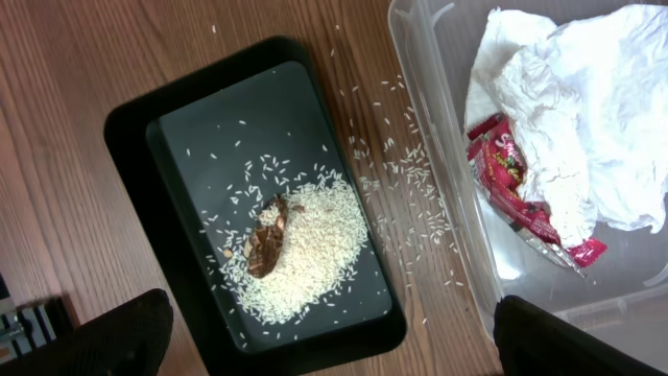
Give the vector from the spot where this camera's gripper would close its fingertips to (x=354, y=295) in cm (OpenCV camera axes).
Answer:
(1.8, 6.5, 22.3)

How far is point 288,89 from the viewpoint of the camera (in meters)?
0.29

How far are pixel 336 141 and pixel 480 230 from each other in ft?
0.46

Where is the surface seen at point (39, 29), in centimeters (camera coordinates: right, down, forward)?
(-27.6, -14.9, 31.2)

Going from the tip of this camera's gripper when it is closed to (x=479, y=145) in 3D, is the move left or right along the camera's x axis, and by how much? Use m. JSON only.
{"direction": "right", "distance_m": 0.107}

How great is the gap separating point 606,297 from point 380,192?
21.8 cm

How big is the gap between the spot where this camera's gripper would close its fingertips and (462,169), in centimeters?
19.0

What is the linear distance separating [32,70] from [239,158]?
21.7 cm

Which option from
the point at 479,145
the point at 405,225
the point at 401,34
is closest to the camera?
the point at 479,145

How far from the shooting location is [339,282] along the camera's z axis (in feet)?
1.04

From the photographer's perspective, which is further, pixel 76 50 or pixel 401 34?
pixel 76 50

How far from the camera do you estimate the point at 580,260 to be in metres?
0.24

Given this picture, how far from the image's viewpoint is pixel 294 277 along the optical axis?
0.32 metres

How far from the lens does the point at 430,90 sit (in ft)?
0.92

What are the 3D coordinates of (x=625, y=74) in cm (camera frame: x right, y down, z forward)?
(21.6, -8.6, 25.0)

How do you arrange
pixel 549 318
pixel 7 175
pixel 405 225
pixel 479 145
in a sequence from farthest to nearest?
pixel 7 175 → pixel 405 225 → pixel 479 145 → pixel 549 318

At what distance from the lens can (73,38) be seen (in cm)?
31.0

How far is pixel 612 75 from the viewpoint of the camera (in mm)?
251

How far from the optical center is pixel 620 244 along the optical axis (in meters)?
0.28

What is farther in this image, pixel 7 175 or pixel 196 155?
pixel 7 175

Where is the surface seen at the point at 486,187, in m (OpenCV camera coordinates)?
(0.115, -0.002, 0.257)

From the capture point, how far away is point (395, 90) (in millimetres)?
288

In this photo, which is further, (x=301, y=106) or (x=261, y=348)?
(x=261, y=348)

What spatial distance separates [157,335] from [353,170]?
229mm

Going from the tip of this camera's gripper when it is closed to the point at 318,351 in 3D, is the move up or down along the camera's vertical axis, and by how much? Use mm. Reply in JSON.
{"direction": "down", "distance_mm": 118}

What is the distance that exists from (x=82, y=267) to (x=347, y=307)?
0.27m

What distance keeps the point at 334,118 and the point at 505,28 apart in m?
0.15
